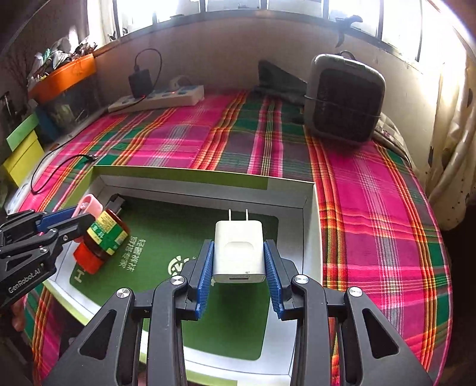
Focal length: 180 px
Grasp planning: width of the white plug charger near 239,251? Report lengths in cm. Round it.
The white plug charger near 239,251 is roughly 3 cm across.
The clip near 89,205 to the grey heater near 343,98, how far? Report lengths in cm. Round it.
The segment joining the clip near 89,205 and the grey heater near 343,98 has a length of 32 cm.
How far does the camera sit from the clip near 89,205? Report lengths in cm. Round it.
The z-distance from the camera to the clip near 89,205 is 13 cm.
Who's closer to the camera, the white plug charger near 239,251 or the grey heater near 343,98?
Comparing the white plug charger near 239,251 and the grey heater near 343,98, the smaller distance from the camera belongs to the white plug charger.
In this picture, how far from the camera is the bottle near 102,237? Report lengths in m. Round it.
The z-distance from the camera to the bottle near 102,237 is 0.12 m.
